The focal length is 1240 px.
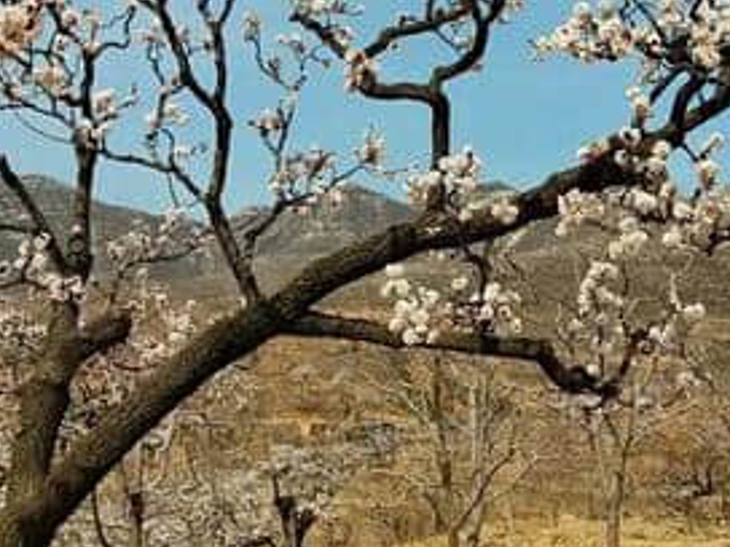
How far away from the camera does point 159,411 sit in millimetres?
10705

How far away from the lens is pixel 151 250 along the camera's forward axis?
44.8ft

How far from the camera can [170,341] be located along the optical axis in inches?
649

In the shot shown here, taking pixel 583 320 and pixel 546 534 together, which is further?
pixel 546 534

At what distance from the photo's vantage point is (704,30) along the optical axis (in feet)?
31.7

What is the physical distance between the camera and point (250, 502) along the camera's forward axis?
129ft

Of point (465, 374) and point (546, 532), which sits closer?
point (465, 374)

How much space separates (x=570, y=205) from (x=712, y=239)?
1196 millimetres

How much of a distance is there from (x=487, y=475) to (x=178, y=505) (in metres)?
16.3

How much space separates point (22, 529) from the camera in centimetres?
1091

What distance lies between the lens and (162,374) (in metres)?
10.8

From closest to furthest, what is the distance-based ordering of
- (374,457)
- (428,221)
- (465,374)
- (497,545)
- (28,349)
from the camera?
(428,221)
(28,349)
(465,374)
(497,545)
(374,457)

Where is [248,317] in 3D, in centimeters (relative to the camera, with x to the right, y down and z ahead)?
(-98, 36, 1074)

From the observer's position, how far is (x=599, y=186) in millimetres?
10551

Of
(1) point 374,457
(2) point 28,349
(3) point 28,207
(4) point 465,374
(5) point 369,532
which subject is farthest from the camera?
(1) point 374,457

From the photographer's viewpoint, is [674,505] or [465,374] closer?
[465,374]

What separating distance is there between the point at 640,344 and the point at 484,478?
11.3m

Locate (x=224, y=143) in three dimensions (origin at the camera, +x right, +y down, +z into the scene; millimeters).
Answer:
(-1226, -1145, 10935)

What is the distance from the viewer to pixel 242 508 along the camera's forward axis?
38821mm

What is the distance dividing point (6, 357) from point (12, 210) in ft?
13.4

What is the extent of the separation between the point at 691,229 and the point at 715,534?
2349cm

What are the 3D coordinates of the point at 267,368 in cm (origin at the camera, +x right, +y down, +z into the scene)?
(-502, 484, 6620)

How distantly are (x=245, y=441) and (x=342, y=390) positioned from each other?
35.5 ft
